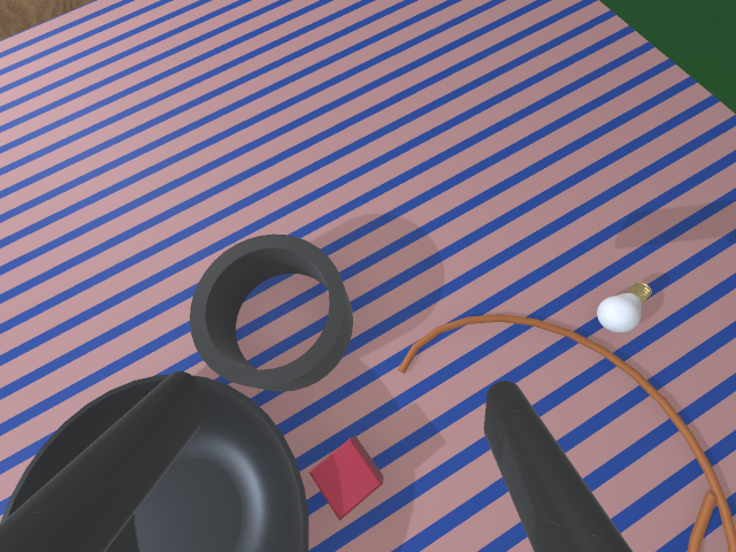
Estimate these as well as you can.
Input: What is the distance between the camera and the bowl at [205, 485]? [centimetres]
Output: 24.1
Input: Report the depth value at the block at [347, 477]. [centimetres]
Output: 21.4
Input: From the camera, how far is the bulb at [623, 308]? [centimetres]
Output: 24.2
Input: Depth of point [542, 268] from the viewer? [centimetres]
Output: 27.9
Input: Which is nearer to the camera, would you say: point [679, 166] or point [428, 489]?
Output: point [428, 489]
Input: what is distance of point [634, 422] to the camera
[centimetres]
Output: 24.2
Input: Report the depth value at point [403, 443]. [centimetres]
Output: 24.6
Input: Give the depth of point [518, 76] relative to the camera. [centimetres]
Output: 34.0
